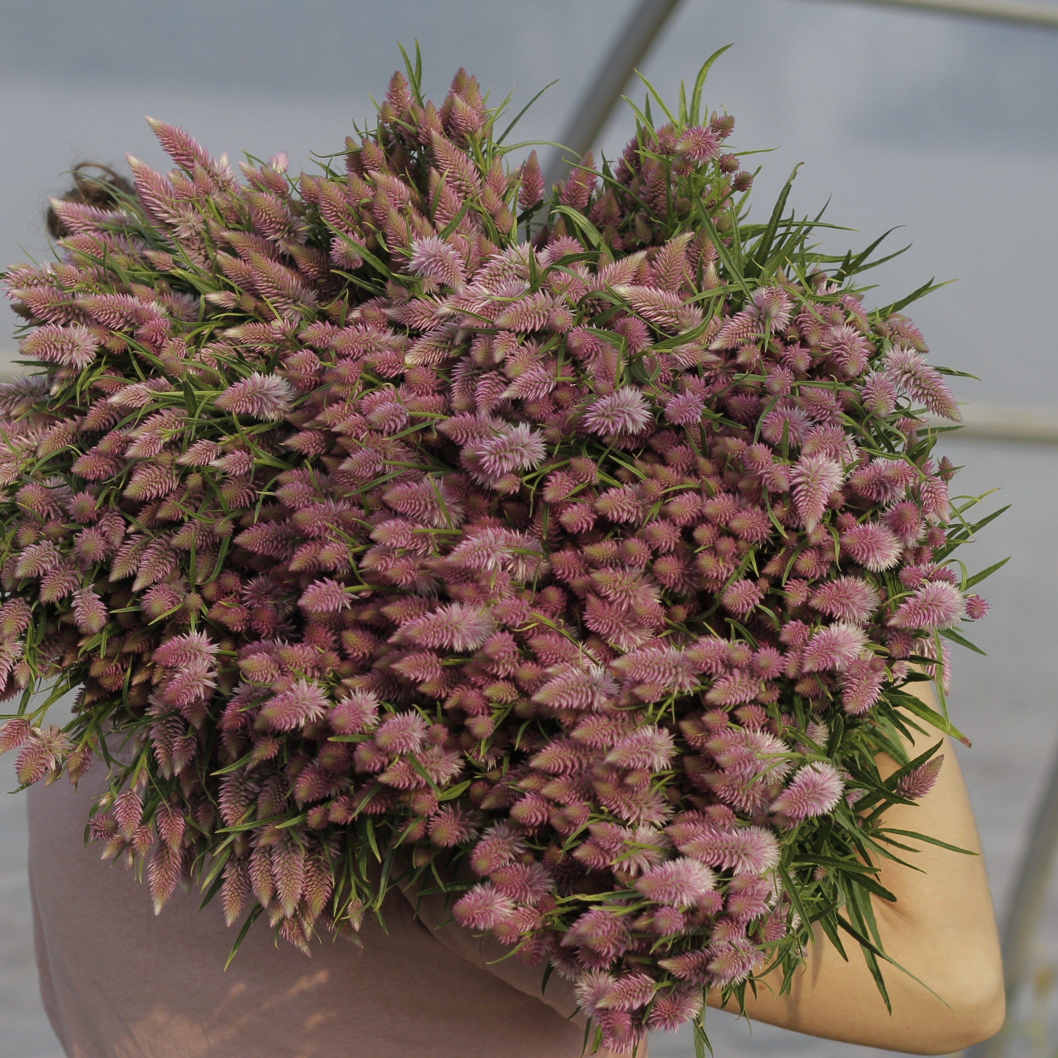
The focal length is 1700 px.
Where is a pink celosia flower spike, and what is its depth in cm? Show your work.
Location: (810, 793)
Edge pixels: (777, 815), (838, 773)
Size in pixels = √((838 - 777)² + (815 - 773)²) = 74 px
Real size ≈ 4.1 cm
Depth = focal length × real size / size in pixels = 1700 × 4.1 / 74 = 94.2 cm
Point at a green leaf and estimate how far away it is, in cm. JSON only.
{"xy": [701, 1051], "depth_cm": 102.7}
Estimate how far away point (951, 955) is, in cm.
113.7
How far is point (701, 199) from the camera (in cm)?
105.8
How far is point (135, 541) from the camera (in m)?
1.04
